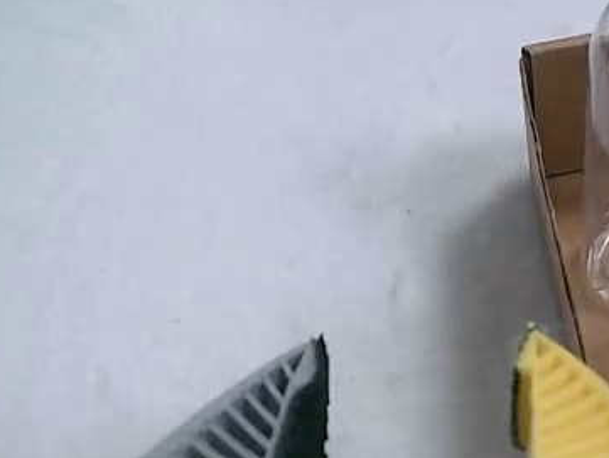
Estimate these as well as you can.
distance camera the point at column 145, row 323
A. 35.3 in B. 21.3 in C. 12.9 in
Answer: C
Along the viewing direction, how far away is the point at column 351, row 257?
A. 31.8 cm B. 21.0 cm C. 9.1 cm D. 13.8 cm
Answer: A
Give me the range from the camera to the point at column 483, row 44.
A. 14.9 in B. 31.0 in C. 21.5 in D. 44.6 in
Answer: A
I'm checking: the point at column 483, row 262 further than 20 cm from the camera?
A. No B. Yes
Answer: B
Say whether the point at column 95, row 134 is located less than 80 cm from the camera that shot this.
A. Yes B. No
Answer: A
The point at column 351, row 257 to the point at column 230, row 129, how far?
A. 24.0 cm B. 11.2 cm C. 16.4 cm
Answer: B
